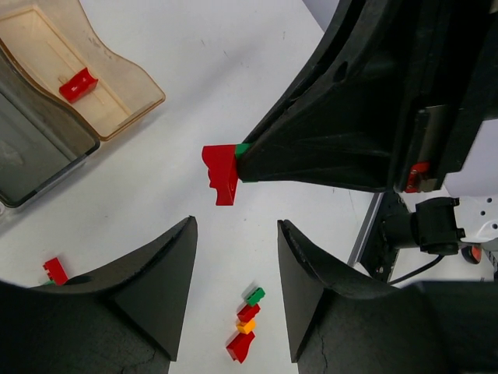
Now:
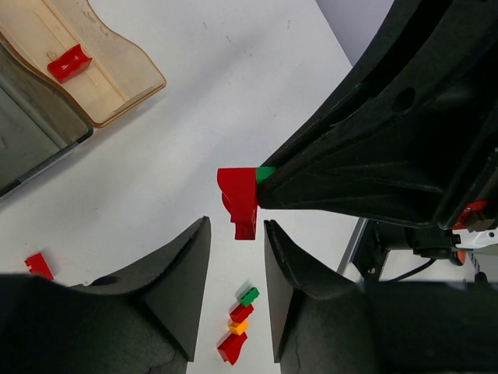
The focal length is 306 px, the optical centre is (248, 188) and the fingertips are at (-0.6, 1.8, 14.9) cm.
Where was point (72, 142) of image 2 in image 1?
[81, 155]
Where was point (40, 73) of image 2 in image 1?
[52, 95]
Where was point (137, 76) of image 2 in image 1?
[139, 93]
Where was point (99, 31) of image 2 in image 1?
[104, 55]
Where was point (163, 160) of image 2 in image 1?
[166, 168]
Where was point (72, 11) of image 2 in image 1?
[79, 38]
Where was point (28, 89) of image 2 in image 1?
[42, 110]
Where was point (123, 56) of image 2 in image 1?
[126, 75]
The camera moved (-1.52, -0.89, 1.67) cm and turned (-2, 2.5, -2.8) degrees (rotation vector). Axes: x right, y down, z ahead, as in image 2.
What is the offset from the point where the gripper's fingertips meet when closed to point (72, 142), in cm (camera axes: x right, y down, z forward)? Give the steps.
Match in image 1: (81, 155)
Lens distortion: small
Without the rotation = (81, 155) rotated by (2, -2.5, 2.8) degrees = (65, 134)
Parallax in y = 134 - 142 = -8 px, too small to triangulate
Depth ~ 21.5 cm
Right of the camera ~ -12.5 cm
Down from the camera ~ -3.3 cm
From the fingertips = (right, down, depth) - fingertips = (-12.5, -3.3, 21.5) - (-0.6, 1.8, 14.9) = (-11.9, -5.1, 6.6) cm
Between the fingers? no
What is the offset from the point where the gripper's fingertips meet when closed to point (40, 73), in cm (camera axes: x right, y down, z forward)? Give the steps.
Match in image 1: (52, 95)
Lens distortion: small
Without the rotation = (52, 95) rotated by (2, -2.5, 2.8) degrees = (35, 70)
Parallax in x = 35 - 40 = -5 px, too small to triangulate
Depth ~ 22.0 cm
Right of the camera ~ -15.1 cm
Down from the camera ~ -8.4 cm
From the fingertips = (right, down, depth) - fingertips = (-15.1, -8.4, 22.0) - (-0.6, 1.8, 14.9) = (-14.5, -10.2, 7.1) cm
Between the fingers? no
